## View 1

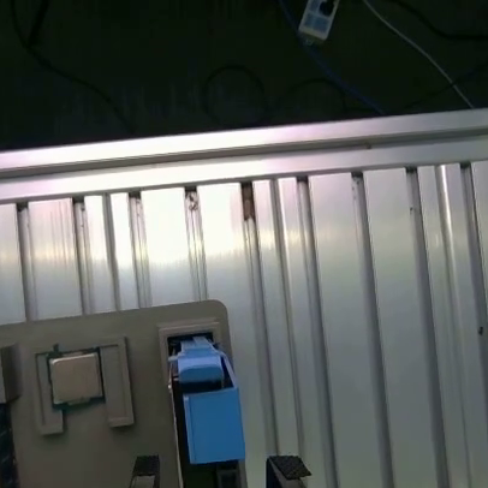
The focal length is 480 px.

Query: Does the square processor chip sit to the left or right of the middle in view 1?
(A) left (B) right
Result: A
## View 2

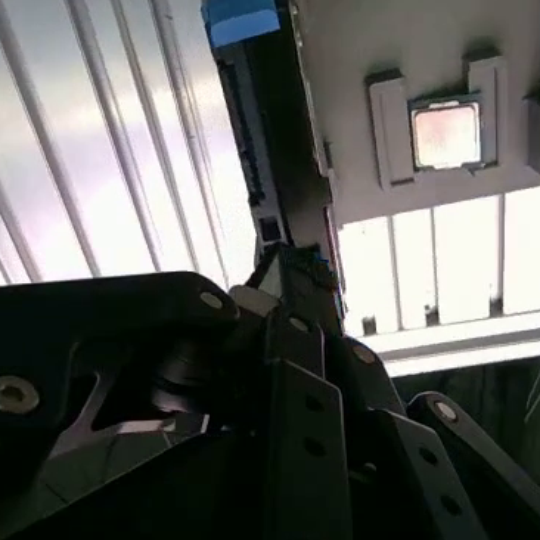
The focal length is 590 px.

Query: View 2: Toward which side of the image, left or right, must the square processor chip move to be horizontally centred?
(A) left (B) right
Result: A
